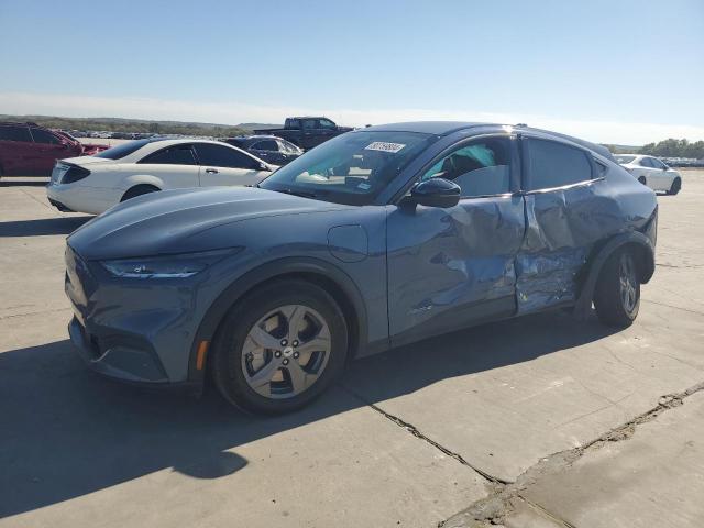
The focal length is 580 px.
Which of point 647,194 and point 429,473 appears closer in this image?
point 429,473

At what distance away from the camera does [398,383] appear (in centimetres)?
377

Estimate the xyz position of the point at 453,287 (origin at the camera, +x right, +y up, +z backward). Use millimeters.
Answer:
(658, -153, -3777)

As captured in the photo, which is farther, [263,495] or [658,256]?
[658,256]

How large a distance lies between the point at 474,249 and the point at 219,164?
6.52 meters

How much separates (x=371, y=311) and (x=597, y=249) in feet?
7.60

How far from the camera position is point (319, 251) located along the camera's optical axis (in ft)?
10.5

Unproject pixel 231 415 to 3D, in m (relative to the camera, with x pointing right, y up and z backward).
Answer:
(-0.67, -0.84, -3.26)

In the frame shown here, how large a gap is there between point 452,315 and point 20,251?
5780 mm

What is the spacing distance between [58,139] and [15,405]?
1465 cm

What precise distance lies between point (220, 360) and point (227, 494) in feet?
2.27

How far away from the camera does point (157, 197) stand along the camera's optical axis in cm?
394

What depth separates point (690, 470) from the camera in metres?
2.92

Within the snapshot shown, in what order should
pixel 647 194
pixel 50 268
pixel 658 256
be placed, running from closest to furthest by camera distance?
pixel 647 194, pixel 50 268, pixel 658 256

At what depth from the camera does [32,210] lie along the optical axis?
428 inches

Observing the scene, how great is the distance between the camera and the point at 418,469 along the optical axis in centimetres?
280

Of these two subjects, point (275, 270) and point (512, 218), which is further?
point (512, 218)

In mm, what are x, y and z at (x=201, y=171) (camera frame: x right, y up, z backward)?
(-2347, 1453, -9133)

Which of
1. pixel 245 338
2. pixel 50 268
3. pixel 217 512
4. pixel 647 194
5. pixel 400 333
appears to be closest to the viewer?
pixel 217 512

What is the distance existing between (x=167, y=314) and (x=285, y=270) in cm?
63

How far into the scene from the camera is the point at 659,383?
3934 millimetres

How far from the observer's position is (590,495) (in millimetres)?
2674

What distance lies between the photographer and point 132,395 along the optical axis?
3410 mm
